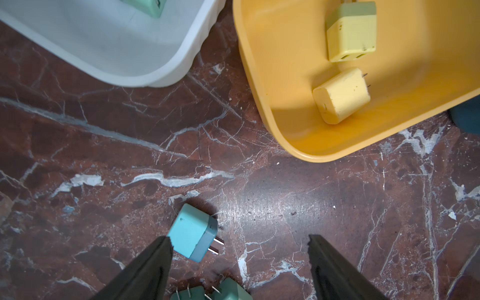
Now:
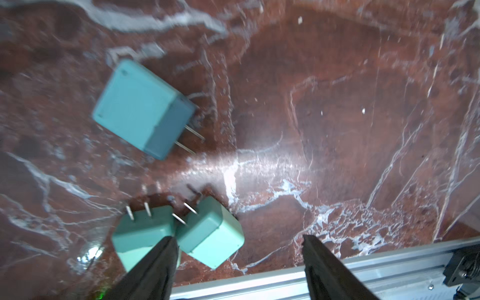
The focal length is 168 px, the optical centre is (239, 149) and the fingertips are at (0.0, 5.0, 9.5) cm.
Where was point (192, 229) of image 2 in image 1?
out of view
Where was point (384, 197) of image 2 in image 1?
[371, 267]
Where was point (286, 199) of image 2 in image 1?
[286, 275]
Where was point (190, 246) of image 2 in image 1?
out of view
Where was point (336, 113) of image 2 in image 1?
[313, 211]
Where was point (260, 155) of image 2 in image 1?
[262, 245]
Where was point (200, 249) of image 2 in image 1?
out of view
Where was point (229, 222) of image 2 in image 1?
[243, 299]
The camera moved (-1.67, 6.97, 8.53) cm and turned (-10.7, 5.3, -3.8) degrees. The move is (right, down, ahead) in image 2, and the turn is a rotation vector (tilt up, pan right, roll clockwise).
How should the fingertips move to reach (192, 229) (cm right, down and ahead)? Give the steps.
Match in image 1: out of view, so can't triangulate
Depth ≈ 13.1 cm
Right of the camera ≈ -3.6 cm
Down from the camera ≈ 5.8 cm
From the fingertips = (right, down, depth) − fingertips = (-3.6, 5.8, 13.1) − (0.0, 5.0, 9.5) = (-3.6, 0.8, 3.6) cm
Would closing now pinch that exact spot? no
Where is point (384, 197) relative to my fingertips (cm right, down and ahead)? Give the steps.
Match in image 1: (371, 267)
Lens distortion: small
Corrected for the turn = (371, 267) rotated by (10.7, -5.3, 3.8) degrees = (330, 226)
Shift in x = 330 − 384 = -54 px
Pixels from centre = 330 − 239 = 91 px
Depth = (focal length × move right − pixels from centre × move ahead) / shift = (168 × (-1.67) − 91 × 8.53) / (-54) = (-280.56 − 776.23) / (-54) = -1056.79 / (-54) = 19.6 cm
Right of the camera ≈ 17.0 cm
Down from the camera ≈ 5.2 cm
From the fingertips = (right, down, depth) − fingertips = (17.0, 5.2, 19.6) − (0.0, 5.0, 9.5) = (17.0, 0.2, 10.1) cm
Would closing now pinch that exact spot? no
